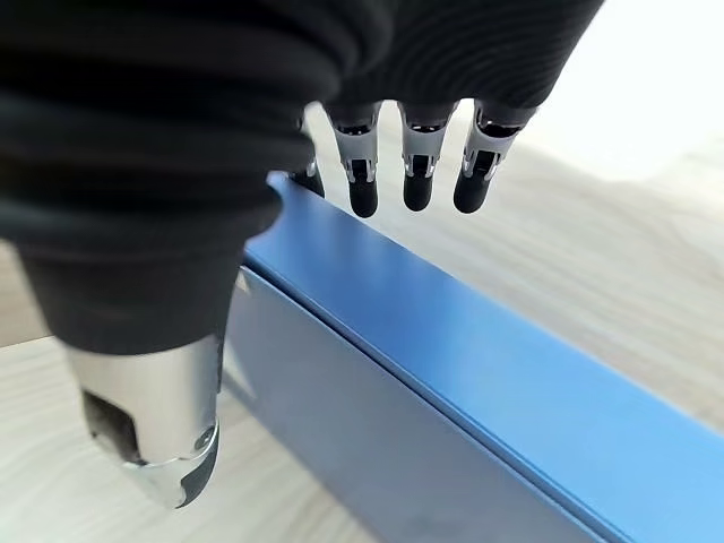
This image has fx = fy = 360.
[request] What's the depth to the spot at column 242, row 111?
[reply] 48 mm
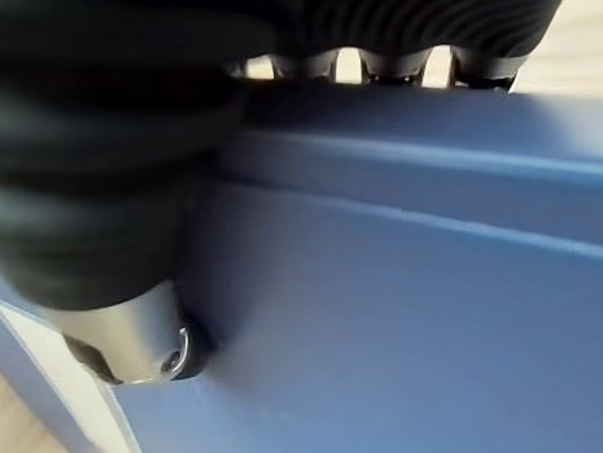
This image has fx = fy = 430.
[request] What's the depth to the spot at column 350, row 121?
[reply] 68 mm
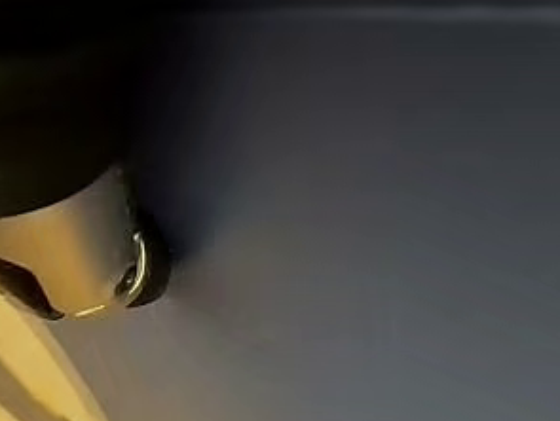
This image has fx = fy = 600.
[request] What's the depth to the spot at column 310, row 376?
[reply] 140 mm
